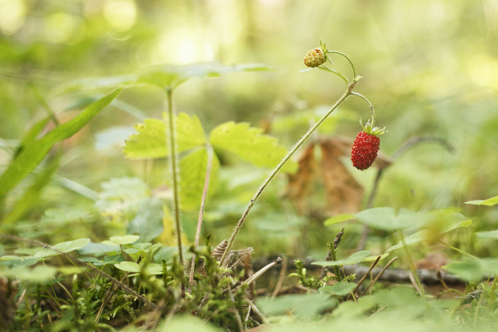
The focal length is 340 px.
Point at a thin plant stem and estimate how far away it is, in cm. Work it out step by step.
Position in the image: (174, 178)
Edge pixels: (170, 88), (182, 291)
Size in pixels = sqrt((182 - 170)^2 + (291 - 88)^2) = 203 px
Real size ≈ 6.2 cm
Distance from the camera = focal length * real size / size in pixels = 340 * 6.2 / 203 = 10.4 cm
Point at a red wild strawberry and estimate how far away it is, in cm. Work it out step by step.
Position in the image: (366, 146)
Edge pixels: (358, 168), (372, 121)
Size in pixels = sqrt((372 - 358)^2 + (168 - 121)^2) = 49 px
Real size ≈ 1.6 cm
Distance from the camera = focal length * real size / size in pixels = 340 * 1.6 / 49 = 11.1 cm
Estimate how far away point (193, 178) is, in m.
0.154
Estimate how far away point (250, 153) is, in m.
0.155
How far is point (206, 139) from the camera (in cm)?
15.1
